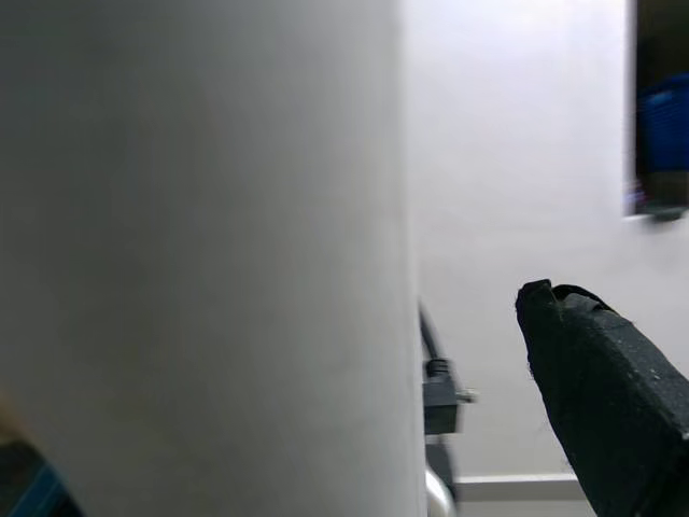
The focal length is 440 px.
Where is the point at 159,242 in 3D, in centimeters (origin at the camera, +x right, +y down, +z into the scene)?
(-2.8, -0.2, 6.6)

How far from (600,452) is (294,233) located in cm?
6.1

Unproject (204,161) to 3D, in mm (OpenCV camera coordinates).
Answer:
(-21, -14, 64)

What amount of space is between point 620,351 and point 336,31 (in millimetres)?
69

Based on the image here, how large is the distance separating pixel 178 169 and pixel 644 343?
80 mm

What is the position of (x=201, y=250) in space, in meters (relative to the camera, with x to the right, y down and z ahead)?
(-0.022, -0.001, 0.068)

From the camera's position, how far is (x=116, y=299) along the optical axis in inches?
2.67

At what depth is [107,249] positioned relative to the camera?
65mm

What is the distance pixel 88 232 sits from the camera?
2.53 inches

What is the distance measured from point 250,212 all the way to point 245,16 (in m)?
0.03

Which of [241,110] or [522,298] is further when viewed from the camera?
[522,298]

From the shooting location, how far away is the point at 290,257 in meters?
0.07

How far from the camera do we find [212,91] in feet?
0.20

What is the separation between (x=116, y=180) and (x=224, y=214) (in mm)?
16

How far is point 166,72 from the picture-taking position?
0.06 meters

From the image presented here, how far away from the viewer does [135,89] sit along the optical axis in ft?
0.24

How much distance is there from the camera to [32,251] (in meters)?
0.07

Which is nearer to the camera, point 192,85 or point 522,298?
point 192,85

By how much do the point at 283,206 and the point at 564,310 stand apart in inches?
2.20

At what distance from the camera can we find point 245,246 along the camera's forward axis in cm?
7.0
